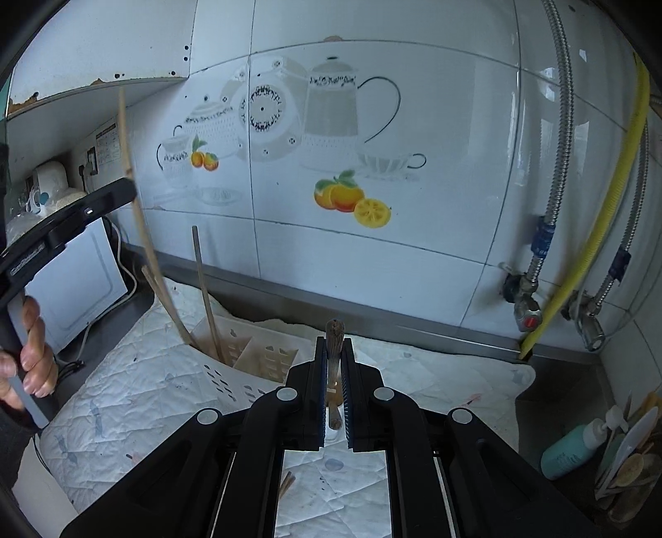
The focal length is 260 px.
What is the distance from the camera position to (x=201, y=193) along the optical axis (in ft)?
1.24

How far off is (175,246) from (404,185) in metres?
0.47

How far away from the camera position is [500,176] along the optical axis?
22.2 cm

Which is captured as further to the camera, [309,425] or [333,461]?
[333,461]

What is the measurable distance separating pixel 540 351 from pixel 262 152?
0.51 meters

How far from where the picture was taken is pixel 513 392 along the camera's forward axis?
32.4 centimetres

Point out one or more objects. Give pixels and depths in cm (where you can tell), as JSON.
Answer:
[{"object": "white appliance", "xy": [78, 273]}, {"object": "white quilted cloth", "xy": [144, 393], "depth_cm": 32.6}, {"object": "chopstick", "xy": [123, 133]}, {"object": "yellow hose", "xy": [620, 186]}, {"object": "tiled wall", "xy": [372, 248], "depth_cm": 33.1}, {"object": "short brown wooden utensil", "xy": [334, 331]}]

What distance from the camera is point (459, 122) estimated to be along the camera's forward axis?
0.21 m

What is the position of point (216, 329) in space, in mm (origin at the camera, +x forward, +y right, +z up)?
(305, -149, -62)

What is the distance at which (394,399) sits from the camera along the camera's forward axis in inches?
3.00

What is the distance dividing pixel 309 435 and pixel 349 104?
0.30 m

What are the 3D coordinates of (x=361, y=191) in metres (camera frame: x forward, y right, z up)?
(0.294, 0.038, 0.109)

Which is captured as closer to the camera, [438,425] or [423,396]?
[438,425]

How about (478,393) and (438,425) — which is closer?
(438,425)

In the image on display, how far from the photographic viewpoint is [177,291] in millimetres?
486

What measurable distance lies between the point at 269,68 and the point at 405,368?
1.539ft

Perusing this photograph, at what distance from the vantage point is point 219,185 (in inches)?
14.01

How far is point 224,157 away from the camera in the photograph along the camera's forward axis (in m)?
0.33
